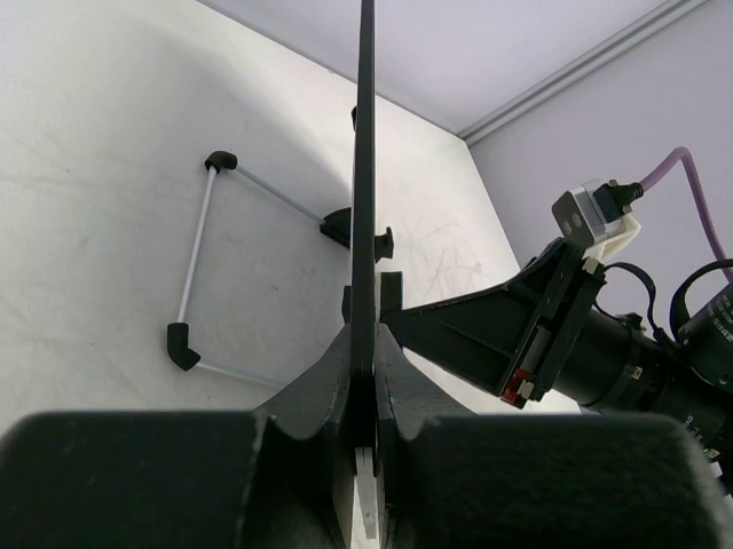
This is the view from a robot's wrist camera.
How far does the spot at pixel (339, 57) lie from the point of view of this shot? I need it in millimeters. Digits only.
535
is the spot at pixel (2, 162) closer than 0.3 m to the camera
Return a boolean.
true
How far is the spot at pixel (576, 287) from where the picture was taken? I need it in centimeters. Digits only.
25
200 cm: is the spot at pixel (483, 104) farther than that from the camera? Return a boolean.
false
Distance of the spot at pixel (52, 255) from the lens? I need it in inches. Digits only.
8
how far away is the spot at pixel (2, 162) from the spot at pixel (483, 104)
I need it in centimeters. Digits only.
76
